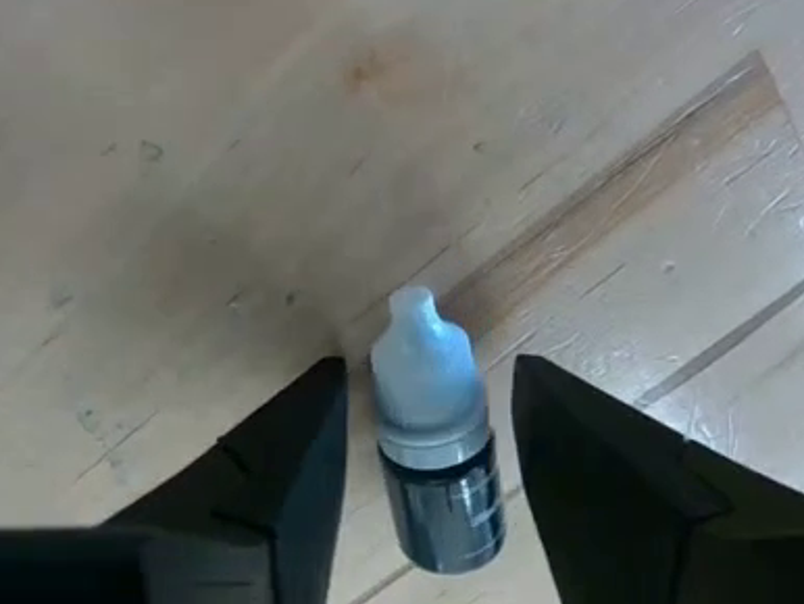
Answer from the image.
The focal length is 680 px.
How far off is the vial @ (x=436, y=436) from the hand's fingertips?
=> Around 1.1 cm, I'd say.
